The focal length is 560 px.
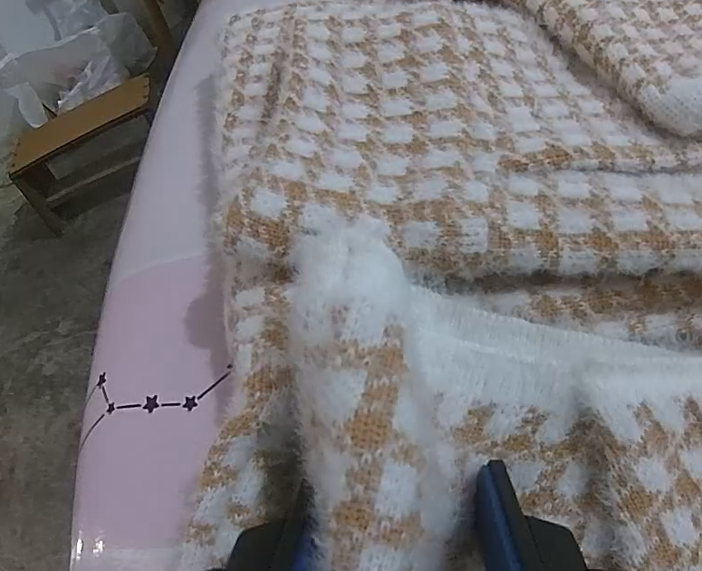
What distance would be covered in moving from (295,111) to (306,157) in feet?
0.072

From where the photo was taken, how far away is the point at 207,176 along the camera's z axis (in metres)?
0.212

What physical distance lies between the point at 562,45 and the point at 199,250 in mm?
147

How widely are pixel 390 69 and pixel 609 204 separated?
8.2cm

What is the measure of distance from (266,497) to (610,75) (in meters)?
0.160

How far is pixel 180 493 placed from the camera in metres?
0.139

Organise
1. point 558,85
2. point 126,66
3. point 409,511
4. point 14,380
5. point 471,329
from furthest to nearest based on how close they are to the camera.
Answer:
1. point 126,66
2. point 14,380
3. point 558,85
4. point 471,329
5. point 409,511

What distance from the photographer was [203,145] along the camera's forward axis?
226mm

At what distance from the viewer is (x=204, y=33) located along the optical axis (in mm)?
305

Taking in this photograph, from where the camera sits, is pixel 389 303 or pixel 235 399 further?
pixel 235 399

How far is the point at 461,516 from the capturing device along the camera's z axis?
101mm

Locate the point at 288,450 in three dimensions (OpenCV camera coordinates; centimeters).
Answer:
(-1.4, 3.5, 11.6)

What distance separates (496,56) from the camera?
17.0 cm

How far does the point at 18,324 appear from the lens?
891 millimetres

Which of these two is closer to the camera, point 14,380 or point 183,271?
point 183,271

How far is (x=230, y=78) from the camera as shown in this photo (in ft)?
0.660

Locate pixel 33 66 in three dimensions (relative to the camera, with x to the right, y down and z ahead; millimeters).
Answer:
(-724, -513, 1050)

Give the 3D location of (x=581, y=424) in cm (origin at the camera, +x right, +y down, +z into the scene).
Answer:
(4.9, 2.9, 10.8)

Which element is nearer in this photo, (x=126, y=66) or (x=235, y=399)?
(x=235, y=399)

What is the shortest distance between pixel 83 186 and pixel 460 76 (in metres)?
0.966

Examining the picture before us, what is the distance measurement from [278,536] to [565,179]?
0.357 ft

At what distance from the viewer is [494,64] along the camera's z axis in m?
0.167

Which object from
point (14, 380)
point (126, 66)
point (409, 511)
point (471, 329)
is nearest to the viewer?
point (409, 511)
